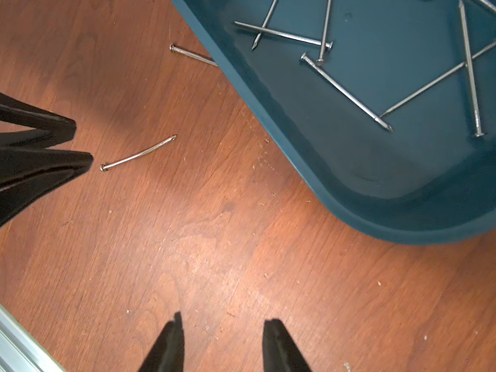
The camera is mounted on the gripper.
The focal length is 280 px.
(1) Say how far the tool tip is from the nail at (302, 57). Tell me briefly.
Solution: Around 16.6 cm, I'd say.
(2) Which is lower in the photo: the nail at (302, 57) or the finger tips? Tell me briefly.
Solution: The finger tips are lower in the photo.
